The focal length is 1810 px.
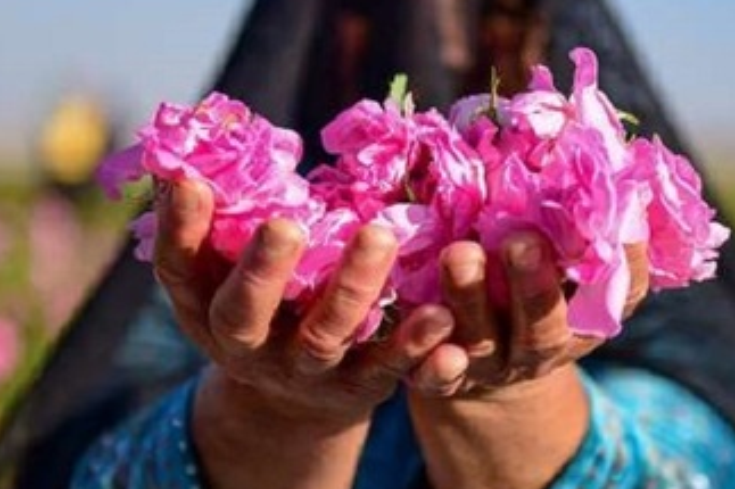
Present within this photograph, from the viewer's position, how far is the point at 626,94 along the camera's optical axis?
134cm

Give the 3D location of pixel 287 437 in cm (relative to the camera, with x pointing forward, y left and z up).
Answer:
(102, 4, -11)

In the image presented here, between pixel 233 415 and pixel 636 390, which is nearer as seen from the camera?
pixel 233 415

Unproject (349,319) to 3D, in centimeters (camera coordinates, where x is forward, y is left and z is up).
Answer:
(80, 1, -3)

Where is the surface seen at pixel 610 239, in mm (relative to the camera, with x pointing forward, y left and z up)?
(772, -104, 2)

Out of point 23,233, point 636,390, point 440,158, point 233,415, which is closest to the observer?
point 440,158

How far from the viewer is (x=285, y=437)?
1.02 m

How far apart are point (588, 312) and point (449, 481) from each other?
32 centimetres

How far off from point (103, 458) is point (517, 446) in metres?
0.31

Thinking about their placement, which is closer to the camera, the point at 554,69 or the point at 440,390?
the point at 440,390

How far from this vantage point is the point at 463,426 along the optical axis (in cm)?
101

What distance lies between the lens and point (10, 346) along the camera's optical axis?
356cm

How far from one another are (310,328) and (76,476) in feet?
1.60

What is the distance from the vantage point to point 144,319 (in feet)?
4.55

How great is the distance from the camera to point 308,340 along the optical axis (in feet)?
2.72

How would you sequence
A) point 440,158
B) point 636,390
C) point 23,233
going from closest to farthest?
1. point 440,158
2. point 636,390
3. point 23,233

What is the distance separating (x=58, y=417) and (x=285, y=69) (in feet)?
1.07

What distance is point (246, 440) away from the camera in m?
1.04

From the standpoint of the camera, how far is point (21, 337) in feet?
14.3

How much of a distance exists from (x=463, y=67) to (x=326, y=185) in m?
0.59

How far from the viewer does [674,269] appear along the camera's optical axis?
82 cm

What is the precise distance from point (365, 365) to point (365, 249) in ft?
0.34

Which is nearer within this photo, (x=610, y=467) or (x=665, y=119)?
(x=610, y=467)
